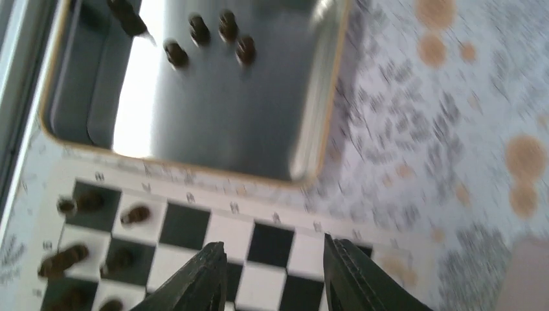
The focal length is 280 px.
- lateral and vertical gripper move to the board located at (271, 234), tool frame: Left 9 mm; down 91 mm.
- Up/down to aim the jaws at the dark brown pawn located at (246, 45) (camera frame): Up.
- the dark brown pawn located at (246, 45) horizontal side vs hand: Left.
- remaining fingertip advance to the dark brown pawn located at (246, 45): 177 mm.
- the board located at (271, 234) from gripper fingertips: 148 mm.
